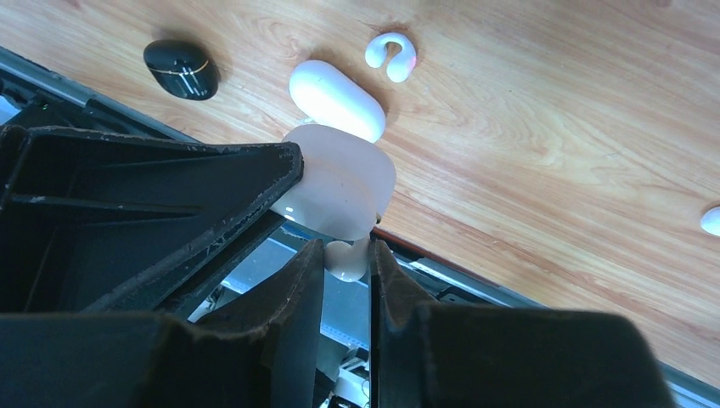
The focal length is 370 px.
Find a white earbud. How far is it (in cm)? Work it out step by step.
Position in the image: (401, 64)
Opposite edges: (372, 40), (413, 68)
Apparent span = sqrt((413 - 372)^2 + (68 - 40)^2) = 50 px
Physical span: about 2.7 cm
Depth = focal length * physical span / apparent span = 370 * 2.7 / 50 = 20.0 cm
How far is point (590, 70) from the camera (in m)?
0.168
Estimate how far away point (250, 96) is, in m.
0.284
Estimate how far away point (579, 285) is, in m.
0.305
